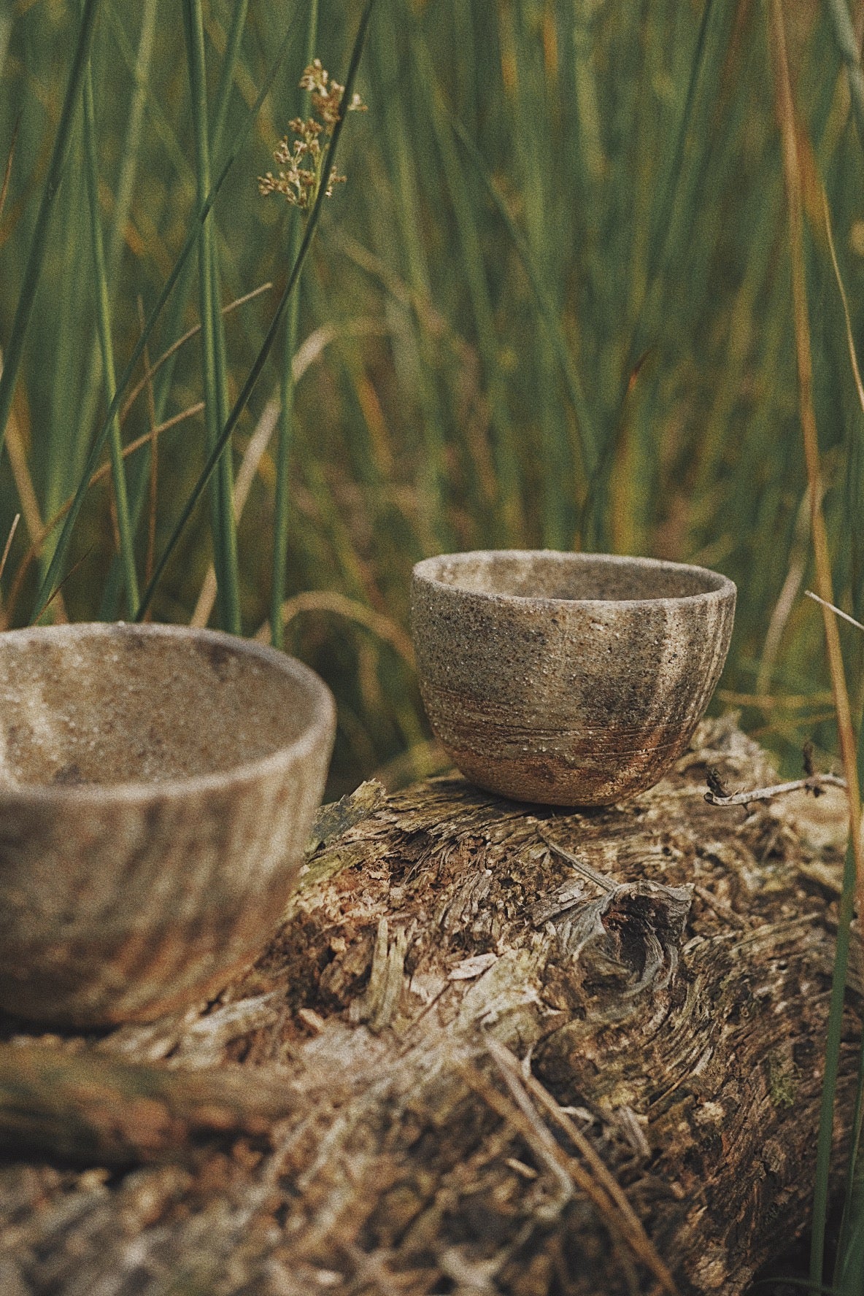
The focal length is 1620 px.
Between the thin dry stem at pixel [238, 502] and the tall reed stem at pixel [108, 342], what's closest to the camera?

the tall reed stem

Say the depth of the spot at pixel [673, 694].

444 mm

What's the range from the camera to the small stoneware cup at pixel [568, 666]?

435 mm

Depth estimate for the spot at pixel [517, 931], please.

415 mm

how far away is the spot at pixel [234, 679] from the camera in this shot

405 mm

How much distance lies between the spot at pixel [234, 679] and the tall reed stem at pixel [108, 342], point to point?

102 mm

How far would I have to move to get from the small stoneware cup at pixel [568, 666] to the thin dry stem at pixel [238, 502] in a straight line?

223 mm

